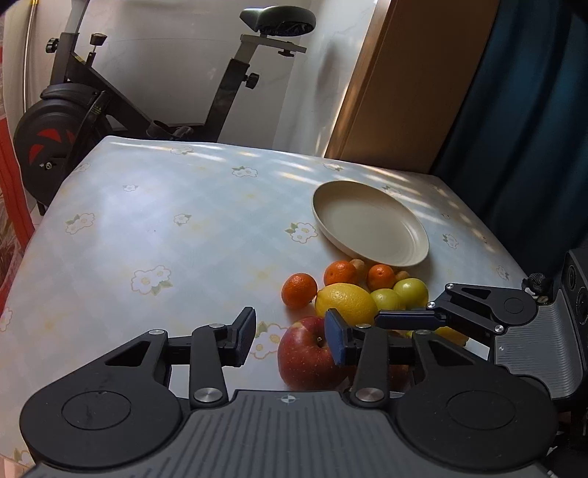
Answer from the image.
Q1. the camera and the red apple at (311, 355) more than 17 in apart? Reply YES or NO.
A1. NO

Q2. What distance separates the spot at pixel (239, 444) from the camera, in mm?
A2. 45 mm

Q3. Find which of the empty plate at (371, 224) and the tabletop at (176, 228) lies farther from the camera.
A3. the empty plate

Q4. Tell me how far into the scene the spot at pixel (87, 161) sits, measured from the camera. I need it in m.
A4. 0.389 m

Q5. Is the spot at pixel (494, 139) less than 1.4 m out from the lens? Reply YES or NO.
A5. YES

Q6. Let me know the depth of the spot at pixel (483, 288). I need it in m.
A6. 0.189 m

